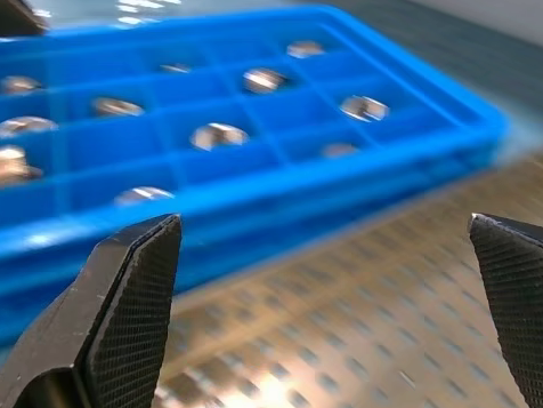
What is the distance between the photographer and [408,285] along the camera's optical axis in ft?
0.743

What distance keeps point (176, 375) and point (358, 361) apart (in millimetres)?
77

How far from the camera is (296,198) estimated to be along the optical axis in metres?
0.214

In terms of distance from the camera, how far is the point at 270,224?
22.1 cm

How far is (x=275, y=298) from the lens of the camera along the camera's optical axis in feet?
0.697

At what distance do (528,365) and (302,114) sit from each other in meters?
0.236

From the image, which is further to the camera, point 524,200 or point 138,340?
point 524,200

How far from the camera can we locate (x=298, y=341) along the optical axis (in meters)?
0.201

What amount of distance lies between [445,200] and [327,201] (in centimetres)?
8.2

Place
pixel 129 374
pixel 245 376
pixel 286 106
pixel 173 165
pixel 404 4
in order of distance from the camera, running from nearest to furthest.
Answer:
pixel 129 374 < pixel 245 376 < pixel 173 165 < pixel 286 106 < pixel 404 4

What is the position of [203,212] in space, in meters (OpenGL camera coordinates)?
(-0.029, -0.003, -0.194)

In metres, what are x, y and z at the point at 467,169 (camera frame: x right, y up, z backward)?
(0.122, 0.021, -0.277)

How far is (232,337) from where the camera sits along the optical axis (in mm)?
198

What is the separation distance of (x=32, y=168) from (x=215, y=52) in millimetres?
178

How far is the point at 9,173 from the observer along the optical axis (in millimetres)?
227

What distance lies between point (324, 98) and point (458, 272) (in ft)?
0.457

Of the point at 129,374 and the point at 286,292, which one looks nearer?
the point at 129,374

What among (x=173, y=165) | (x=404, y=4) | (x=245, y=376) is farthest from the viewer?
(x=404, y=4)

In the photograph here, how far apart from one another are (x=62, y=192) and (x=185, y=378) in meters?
0.112

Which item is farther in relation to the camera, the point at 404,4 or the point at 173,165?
the point at 404,4

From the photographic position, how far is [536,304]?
0.258ft

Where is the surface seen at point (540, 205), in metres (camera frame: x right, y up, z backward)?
(0.167, -0.001, -0.276)

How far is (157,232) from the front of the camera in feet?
0.291
